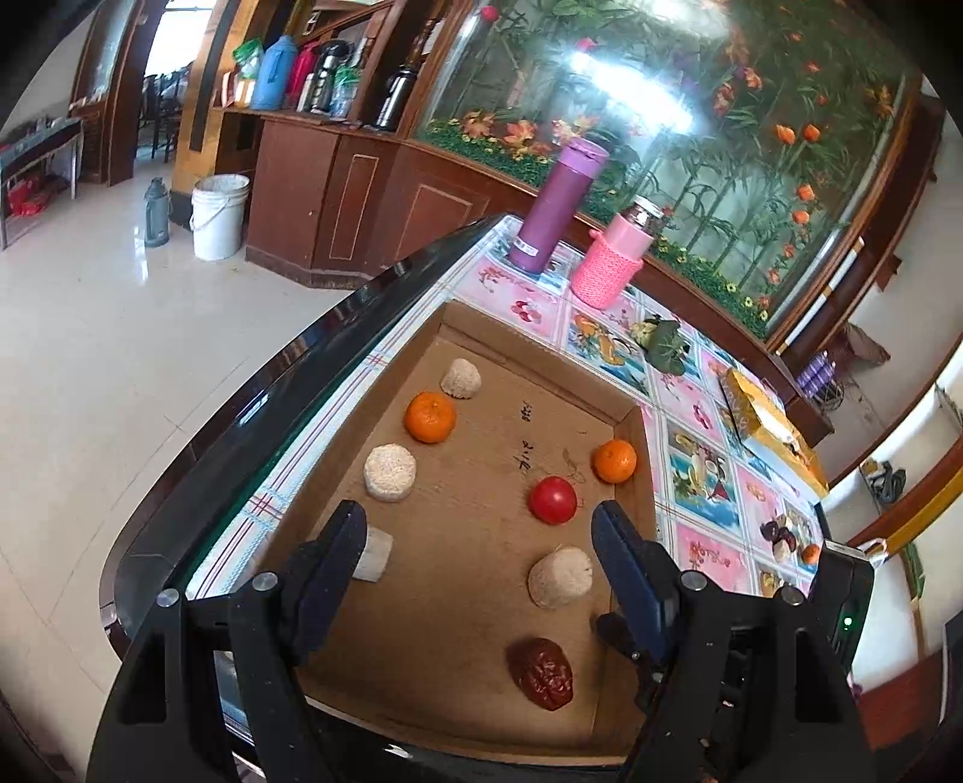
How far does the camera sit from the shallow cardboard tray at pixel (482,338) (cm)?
32.5 centimeters.

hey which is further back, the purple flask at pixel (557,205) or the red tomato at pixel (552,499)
My answer is the purple flask.

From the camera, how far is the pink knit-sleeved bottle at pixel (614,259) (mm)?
Maybe 478 millimeters.

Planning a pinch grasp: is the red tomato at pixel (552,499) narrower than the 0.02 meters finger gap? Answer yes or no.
No.

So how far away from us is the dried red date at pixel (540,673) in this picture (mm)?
145 millimeters or so.

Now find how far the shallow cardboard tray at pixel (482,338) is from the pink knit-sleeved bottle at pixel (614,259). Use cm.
Around 28.7 centimeters.

